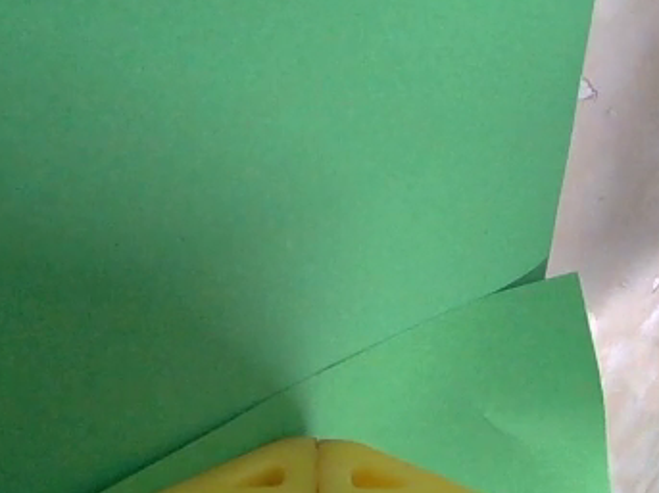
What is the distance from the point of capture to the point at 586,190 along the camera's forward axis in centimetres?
14.0

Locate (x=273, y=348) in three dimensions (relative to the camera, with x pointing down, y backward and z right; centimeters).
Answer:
(1.1, -8.7, -0.6)

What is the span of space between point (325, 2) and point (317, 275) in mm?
31

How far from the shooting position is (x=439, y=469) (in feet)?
0.377

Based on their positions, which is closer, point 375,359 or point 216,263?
point 216,263

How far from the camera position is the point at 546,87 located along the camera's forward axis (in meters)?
0.117

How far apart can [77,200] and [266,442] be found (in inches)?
1.58

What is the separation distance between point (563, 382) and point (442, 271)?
0.036 m

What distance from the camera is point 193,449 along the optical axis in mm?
81

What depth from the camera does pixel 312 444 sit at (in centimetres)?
9.0

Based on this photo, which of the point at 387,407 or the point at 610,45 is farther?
the point at 610,45

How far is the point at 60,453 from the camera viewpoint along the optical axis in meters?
0.069

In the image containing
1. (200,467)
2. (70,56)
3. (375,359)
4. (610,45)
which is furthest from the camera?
(610,45)

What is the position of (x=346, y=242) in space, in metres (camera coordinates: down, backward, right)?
(-0.001, -0.091, 0.002)

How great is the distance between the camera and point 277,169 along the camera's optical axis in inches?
3.11

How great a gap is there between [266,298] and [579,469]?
0.076m

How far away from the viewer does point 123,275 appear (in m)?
0.069

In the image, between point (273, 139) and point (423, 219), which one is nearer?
point (273, 139)

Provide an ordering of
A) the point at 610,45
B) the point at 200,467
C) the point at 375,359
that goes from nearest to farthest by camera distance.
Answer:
the point at 200,467
the point at 375,359
the point at 610,45

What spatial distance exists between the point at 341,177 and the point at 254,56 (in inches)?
0.78

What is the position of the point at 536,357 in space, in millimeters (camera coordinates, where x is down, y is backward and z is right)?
(18, -125, 34)

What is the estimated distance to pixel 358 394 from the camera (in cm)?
10.1

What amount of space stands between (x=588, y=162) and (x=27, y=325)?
10.6 centimetres
